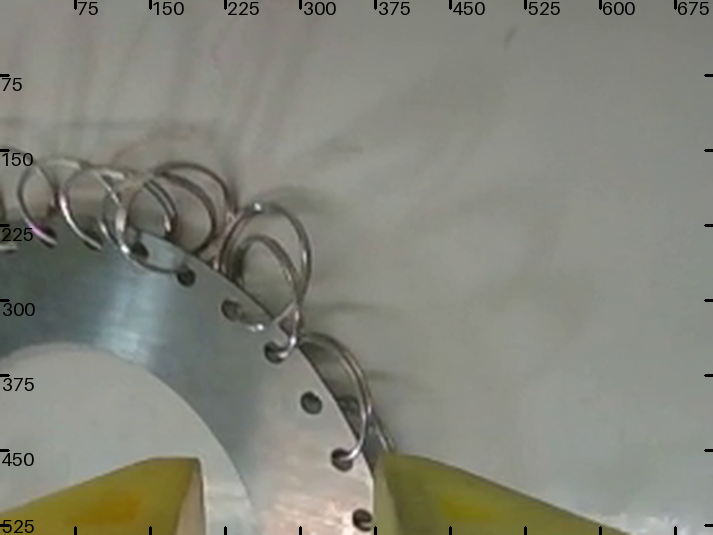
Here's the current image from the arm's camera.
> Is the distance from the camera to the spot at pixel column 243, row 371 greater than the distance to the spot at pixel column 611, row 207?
yes
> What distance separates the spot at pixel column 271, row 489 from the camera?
20.5 cm
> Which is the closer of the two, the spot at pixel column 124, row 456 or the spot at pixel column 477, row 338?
the spot at pixel column 477, row 338
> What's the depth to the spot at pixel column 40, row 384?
22.1 cm
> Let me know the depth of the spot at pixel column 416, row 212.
18.1 cm
